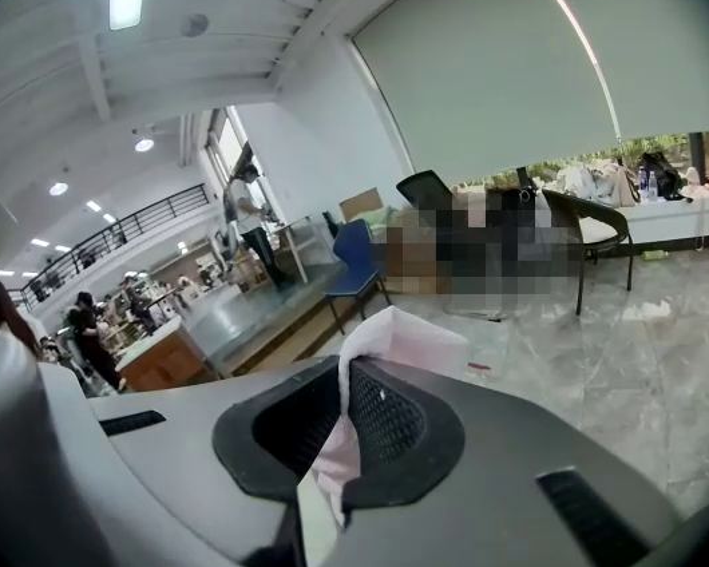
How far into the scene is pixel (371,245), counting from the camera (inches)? about 59.6in
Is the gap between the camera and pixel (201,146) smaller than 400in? yes
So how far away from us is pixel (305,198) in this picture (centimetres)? about 263.6cm
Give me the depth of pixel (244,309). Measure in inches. about 99.2in
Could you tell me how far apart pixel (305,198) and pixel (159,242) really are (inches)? about 221.3in
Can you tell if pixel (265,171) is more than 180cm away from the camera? yes
